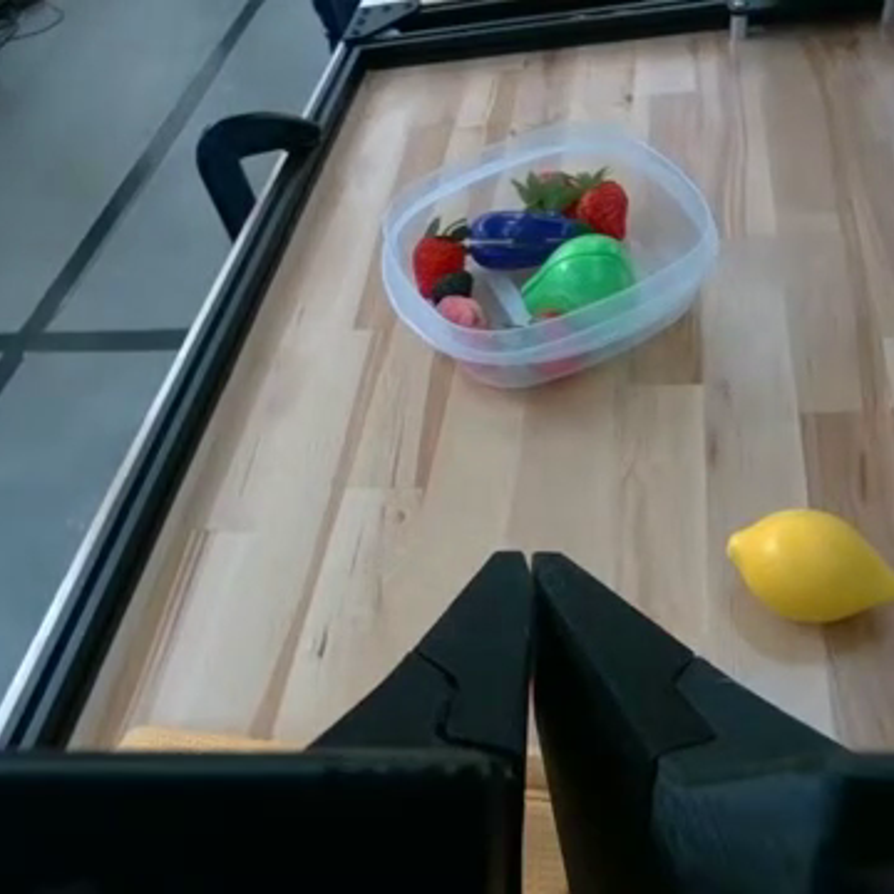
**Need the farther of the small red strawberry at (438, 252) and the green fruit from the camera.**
small red strawberry

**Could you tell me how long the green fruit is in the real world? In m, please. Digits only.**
0.058

